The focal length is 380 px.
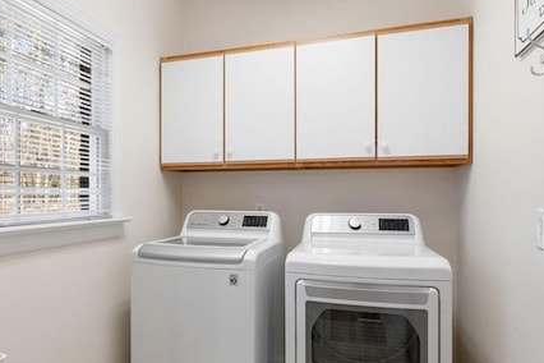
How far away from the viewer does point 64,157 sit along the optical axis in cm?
177

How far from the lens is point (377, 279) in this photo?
1.63 meters

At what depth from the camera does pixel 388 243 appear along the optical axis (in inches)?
84.3

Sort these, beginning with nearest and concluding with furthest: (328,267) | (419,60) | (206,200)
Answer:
(328,267), (419,60), (206,200)

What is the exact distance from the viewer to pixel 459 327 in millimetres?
2360

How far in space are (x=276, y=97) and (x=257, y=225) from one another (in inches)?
31.2

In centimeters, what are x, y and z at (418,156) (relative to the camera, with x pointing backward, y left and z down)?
(-212, -78, -13)

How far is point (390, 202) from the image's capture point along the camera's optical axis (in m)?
2.51

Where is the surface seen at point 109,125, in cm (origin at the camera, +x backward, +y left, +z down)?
(-205, 90, -30)

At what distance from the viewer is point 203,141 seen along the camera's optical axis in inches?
96.4

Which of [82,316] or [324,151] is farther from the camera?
[324,151]

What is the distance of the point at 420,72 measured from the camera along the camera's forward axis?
2.12 meters

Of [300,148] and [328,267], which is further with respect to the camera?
[300,148]

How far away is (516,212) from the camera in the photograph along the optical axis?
1.46m

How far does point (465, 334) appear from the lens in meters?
2.21

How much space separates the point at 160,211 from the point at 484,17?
2.10 metres

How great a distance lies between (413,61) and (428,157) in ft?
1.72

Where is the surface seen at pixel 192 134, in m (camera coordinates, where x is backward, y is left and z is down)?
(-2.47, 0.53, -0.30)

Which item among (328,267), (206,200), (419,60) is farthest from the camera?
(206,200)

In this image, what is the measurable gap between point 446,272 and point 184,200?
1.89 meters

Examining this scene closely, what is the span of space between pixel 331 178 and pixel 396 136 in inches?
22.6

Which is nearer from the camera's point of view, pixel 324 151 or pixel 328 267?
pixel 328 267

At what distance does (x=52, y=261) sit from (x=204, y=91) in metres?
1.36
